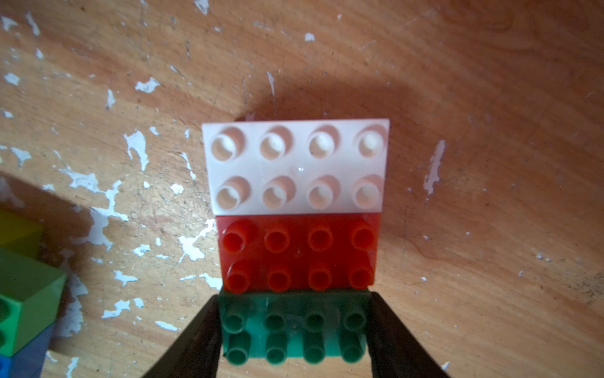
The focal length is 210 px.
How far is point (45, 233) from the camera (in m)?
0.113
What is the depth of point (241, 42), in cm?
9.0
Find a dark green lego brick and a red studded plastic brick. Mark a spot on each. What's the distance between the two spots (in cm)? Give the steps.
Dark green lego brick: at (309, 324), depth ≈ 8.5 cm
Red studded plastic brick: at (280, 252), depth ≈ 8.3 cm
Difference across the image ≈ 3.0 cm
Depth difference = 8.5 − 8.3 = 0.2 cm
Distance = √(difference across the image² + depth difference²) = √(3.0² + 0.2²) = 3.0 cm
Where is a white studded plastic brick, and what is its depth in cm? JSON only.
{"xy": [288, 167], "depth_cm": 7.6}
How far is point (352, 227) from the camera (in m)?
0.080
